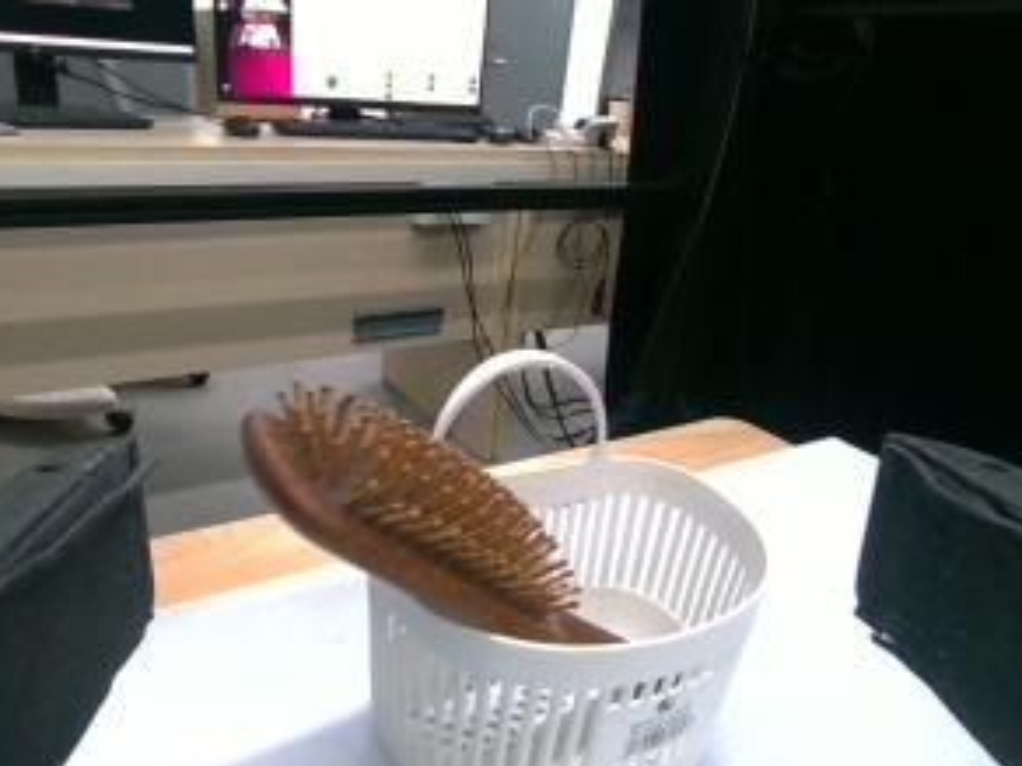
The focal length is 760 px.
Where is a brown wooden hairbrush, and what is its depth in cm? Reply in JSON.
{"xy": [379, 494], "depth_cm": 21.9}
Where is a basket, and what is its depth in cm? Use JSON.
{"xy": [540, 736], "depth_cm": 25.5}
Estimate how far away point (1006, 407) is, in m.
1.179
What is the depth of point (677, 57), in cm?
131.2
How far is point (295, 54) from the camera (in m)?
1.619
